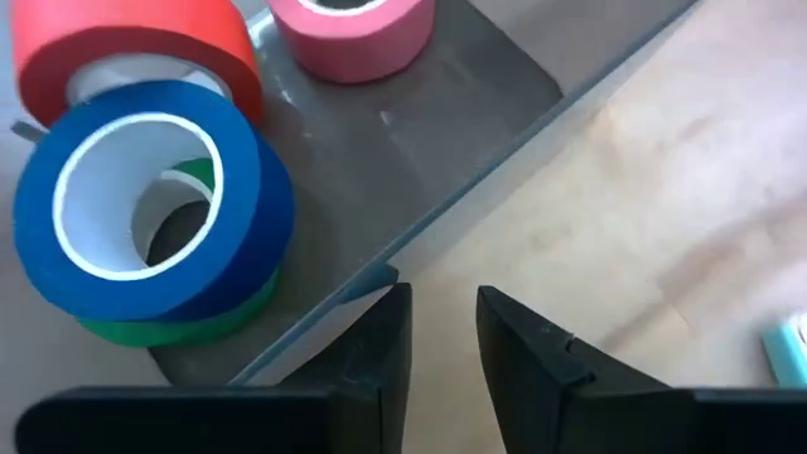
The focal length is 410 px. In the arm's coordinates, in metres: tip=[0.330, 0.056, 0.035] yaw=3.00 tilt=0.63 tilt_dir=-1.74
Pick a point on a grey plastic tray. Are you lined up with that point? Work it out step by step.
Grey plastic tray: pixel (416, 139)
Going straight down, the gripper lands at: (432, 316)
Gap right in the image ≈ -0.006 m
Gap up in the image ≈ 0.073 m
Image right, in the arm's axes = (cos(yaw), sin(yaw)) = (cos(3.00), sin(3.00)) = (-0.990, 0.141)
Image up, in the arm's axes = (-sin(yaw), cos(yaw)) = (-0.141, -0.990)
Move = gap right · image right + gap up · image up = -0.006 · (-0.990, 0.141) + 0.073 · (-0.141, -0.990) = (-0.004, -0.073) m
New position = tip + move = (0.330, 0.056) + (-0.004, -0.073) = (0.326, -0.017) m
Length of the move = √((-0.004)² + (-0.073)²) = 0.073 m
Lined up (within 0.02 m)? 0.073 ≥ 0.02, so no
